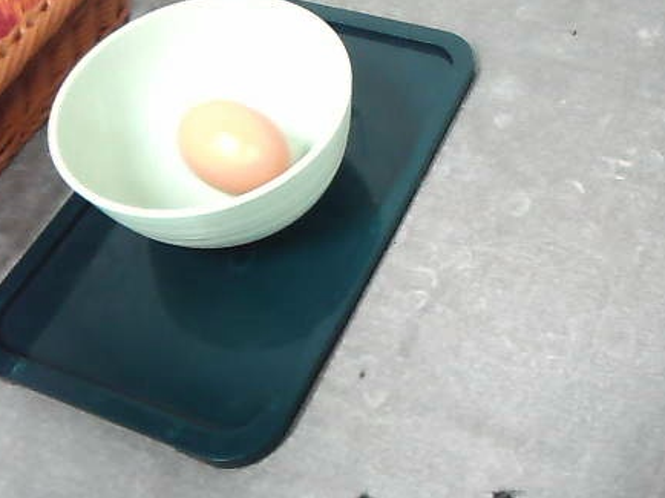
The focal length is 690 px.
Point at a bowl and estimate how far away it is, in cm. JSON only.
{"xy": [259, 52], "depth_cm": 34.3}
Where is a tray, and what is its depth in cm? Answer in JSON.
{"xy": [195, 348], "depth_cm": 31.2}
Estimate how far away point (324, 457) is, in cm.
28.9
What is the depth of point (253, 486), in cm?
28.5
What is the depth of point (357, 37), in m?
0.402
